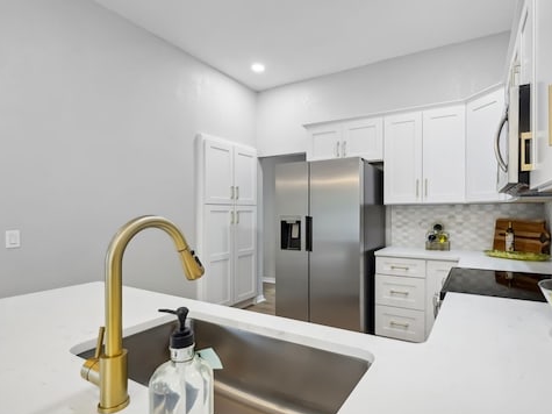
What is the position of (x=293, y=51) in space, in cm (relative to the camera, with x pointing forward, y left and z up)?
(313, -21, 162)

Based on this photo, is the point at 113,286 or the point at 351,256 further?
the point at 351,256

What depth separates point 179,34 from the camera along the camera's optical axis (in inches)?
117

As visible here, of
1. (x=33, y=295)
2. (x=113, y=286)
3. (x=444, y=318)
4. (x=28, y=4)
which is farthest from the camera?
(x=28, y=4)

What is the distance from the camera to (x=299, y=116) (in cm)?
383

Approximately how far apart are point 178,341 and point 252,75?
12.2ft

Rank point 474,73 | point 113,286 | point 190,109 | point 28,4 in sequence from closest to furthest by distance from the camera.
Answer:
1. point 113,286
2. point 28,4
3. point 474,73
4. point 190,109

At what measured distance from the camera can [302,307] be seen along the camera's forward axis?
287 cm

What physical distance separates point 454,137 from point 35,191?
3258mm

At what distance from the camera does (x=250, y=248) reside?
12.9 ft

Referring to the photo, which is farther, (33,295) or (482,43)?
(482,43)

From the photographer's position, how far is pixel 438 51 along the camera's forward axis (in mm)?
2845

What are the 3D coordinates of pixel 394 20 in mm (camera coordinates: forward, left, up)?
(2498, -1050, 1627)

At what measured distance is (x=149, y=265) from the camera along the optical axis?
9.45 ft

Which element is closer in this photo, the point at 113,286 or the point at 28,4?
the point at 113,286

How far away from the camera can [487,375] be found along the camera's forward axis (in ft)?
1.92

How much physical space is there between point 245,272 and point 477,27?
3.56 meters

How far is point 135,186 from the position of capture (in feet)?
9.16

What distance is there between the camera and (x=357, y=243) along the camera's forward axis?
2.56 m

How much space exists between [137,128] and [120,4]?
966 mm

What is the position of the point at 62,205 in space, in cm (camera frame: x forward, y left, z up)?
(233, 149, 1)

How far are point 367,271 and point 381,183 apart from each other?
970 mm

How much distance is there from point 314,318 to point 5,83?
2849 millimetres
